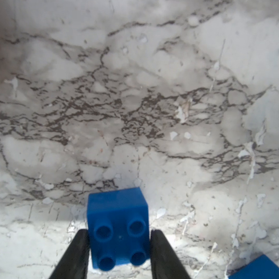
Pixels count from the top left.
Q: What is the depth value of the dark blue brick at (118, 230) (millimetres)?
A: 84 mm
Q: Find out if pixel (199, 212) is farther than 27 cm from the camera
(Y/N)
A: N
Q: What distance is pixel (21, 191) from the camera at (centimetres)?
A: 9.5 cm
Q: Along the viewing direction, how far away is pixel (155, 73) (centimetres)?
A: 10.1 cm
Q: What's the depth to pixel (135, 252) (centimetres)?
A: 8.4 cm
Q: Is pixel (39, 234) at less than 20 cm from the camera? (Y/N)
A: Y
